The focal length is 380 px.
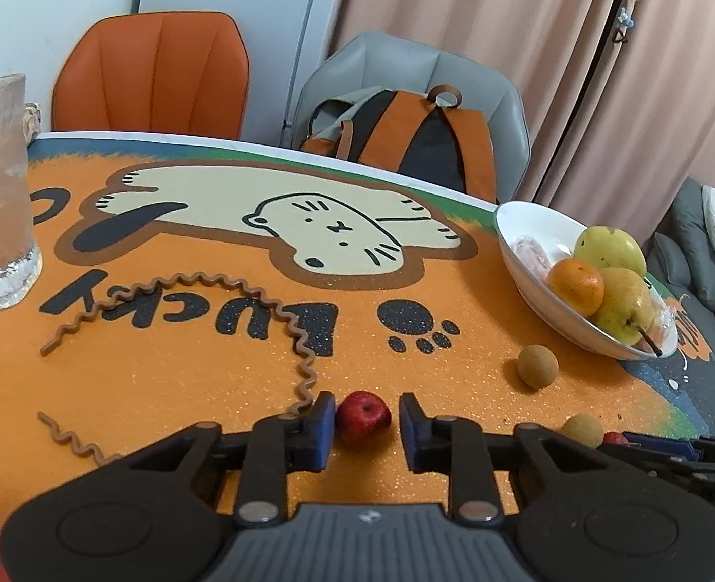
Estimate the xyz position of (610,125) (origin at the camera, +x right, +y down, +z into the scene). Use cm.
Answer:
(104.4, -71.3, 119.4)

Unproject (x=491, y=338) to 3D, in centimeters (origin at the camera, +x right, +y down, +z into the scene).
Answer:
(8.8, 3.0, 23.3)

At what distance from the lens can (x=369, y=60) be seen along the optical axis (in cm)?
66.3

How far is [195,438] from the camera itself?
0.087m

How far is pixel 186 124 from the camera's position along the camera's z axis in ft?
2.503

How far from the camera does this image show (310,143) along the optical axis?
61.7 centimetres

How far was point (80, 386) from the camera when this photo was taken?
137 mm

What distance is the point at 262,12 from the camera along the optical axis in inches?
28.02

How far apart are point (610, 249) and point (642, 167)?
62.90 inches

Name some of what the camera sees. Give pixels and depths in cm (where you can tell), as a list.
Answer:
- orange chair (151, 71): 67.3 cm
- brown wavy cord (292, 324)
- backpack (413, 132): 60.8 cm
- small red fruit (363, 418): 13.9 cm

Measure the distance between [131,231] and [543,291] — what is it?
0.933 ft

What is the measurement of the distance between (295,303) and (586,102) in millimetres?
1561

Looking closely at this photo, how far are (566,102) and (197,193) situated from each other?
1461 mm

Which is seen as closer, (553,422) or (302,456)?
(302,456)

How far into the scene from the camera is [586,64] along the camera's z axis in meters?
1.049

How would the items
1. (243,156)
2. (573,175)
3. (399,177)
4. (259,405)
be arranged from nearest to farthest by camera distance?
(259,405) → (243,156) → (399,177) → (573,175)

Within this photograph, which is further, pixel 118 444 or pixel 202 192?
pixel 202 192

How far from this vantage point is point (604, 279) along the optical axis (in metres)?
0.231
